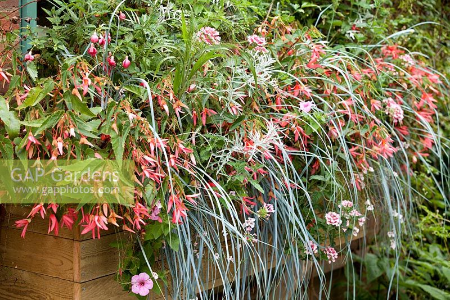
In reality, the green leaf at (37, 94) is 0.04 meters wide.
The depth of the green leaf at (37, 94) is 2.26 meters.
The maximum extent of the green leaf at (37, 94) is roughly 0.13 meters.
